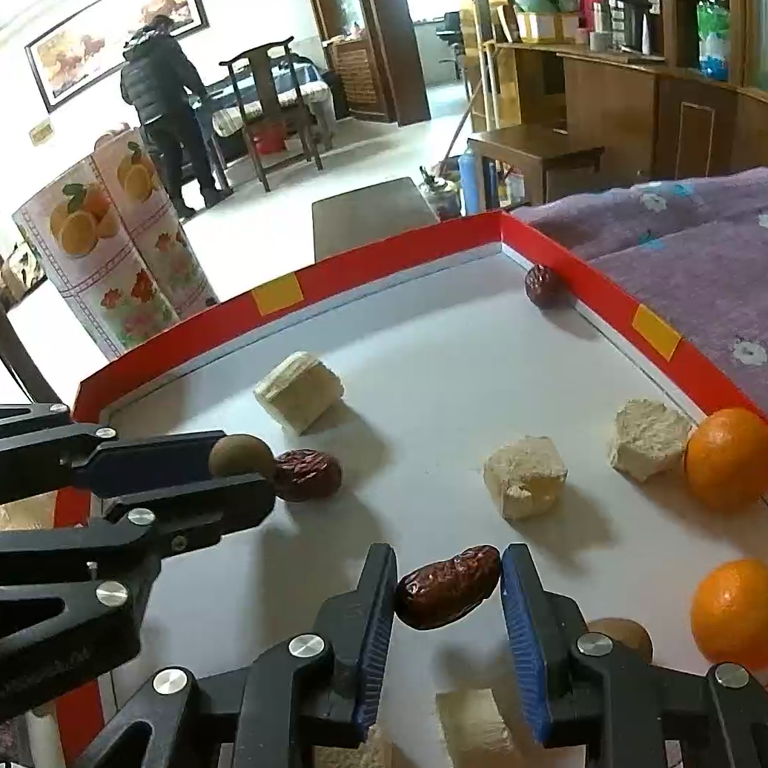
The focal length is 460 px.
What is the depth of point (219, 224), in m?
2.216
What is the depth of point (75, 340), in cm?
167.6
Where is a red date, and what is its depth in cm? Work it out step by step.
Position in the image: (448, 588)
Edges: (439, 561), (462, 618)
Size in the image = sqrt((462 - 439)^2 + (618 - 561)^2) = 61 px
Real size ≈ 1.6 cm
Distance = focal length * real size / size in the image = 460 * 1.6 / 61 = 12.1 cm
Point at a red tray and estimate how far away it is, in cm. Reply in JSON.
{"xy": [608, 302], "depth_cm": 19.1}
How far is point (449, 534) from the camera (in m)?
0.149
